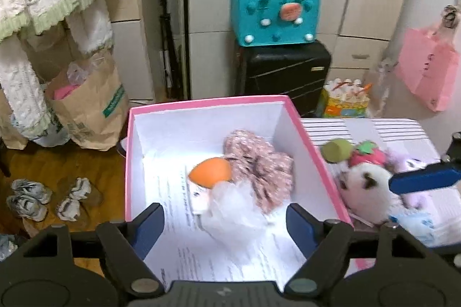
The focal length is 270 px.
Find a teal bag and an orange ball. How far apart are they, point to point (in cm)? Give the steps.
Teal bag: pixel (270, 13), depth ~ 76.9 cm
Orange ball: pixel (212, 171), depth ~ 31.6 cm
Offset across the image ~ 47.8 cm
Depth offset = 76.9 - 31.6 = 45.3 cm
Distance = sqrt(offset across the image**2 + depth offset**2) = sqrt(47.8**2 + 45.3**2) = 65.9 cm
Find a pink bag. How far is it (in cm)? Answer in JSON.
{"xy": [428, 65], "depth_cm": 79.6}
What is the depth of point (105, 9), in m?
0.89
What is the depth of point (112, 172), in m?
1.11
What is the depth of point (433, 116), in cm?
86.3
